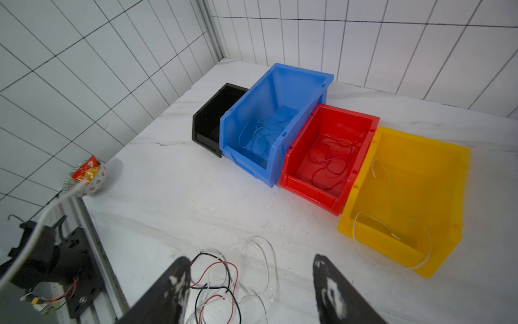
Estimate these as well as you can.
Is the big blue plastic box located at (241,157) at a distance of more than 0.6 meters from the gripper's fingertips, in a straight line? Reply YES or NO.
NO
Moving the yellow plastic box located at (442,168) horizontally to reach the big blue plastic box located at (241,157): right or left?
left
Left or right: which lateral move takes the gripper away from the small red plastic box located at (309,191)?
left
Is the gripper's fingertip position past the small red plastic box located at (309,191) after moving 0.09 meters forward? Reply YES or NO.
NO
